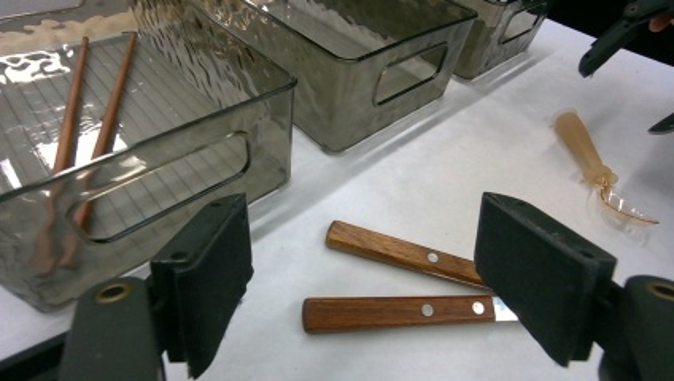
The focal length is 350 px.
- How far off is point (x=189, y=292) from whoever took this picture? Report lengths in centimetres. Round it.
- 7 cm.
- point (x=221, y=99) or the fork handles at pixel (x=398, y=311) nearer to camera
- The fork handles at pixel (x=398, y=311).
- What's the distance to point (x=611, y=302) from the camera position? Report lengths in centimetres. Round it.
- 7 cm.
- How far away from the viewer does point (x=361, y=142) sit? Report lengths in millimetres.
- 271 mm.
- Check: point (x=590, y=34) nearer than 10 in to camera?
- No.
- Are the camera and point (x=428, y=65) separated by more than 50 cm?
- No.
